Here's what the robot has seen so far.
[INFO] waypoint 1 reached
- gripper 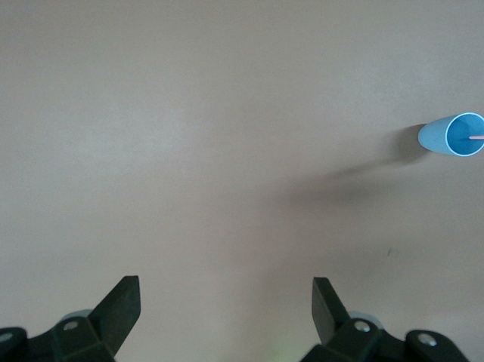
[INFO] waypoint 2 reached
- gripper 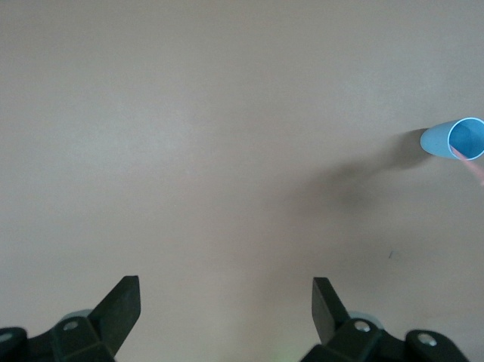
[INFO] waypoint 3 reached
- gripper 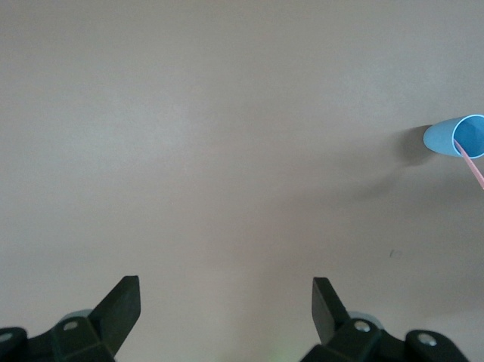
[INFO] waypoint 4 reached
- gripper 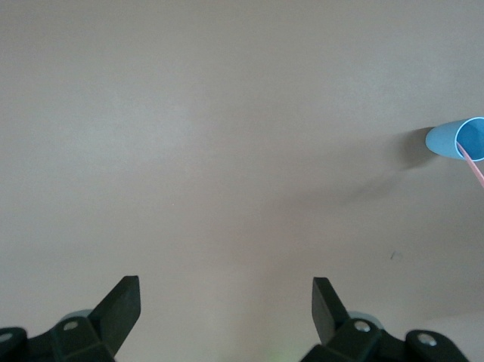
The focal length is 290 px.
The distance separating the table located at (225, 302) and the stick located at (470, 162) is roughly 56.0 centimetres.
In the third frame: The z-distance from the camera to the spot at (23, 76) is 58.7 centimetres.
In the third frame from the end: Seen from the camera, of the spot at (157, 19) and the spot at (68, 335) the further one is the spot at (157, 19).
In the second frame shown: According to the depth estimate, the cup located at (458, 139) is 59.8 centimetres from the camera.
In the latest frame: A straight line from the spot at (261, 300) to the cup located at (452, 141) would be 50.1 centimetres long.
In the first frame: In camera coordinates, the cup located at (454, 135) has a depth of 59.4 centimetres.
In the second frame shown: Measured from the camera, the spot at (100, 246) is 65.3 centimetres away.
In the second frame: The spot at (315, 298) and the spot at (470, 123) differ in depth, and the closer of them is the spot at (315, 298).
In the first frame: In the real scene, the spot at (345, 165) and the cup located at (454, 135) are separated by 22.3 centimetres, point to point.
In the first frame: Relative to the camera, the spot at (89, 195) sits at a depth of 63.1 centimetres.
